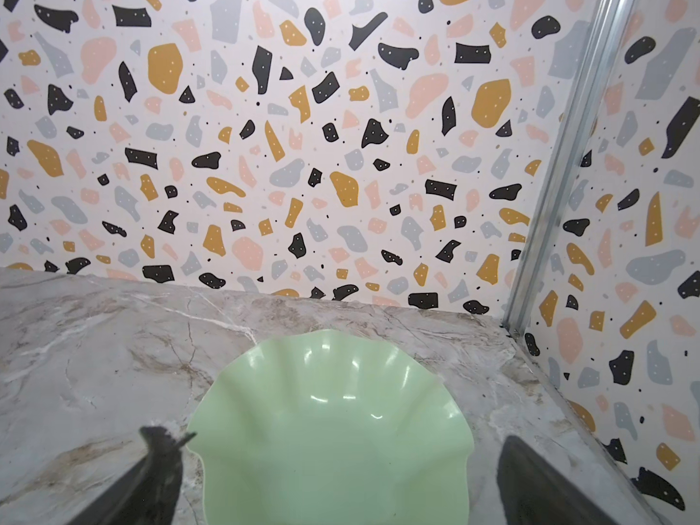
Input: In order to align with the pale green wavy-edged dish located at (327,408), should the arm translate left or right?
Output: left
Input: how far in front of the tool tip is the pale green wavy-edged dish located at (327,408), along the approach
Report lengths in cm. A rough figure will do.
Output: 18
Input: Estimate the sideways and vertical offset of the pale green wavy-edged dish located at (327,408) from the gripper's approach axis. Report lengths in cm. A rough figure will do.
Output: 2 to the left, 19 down
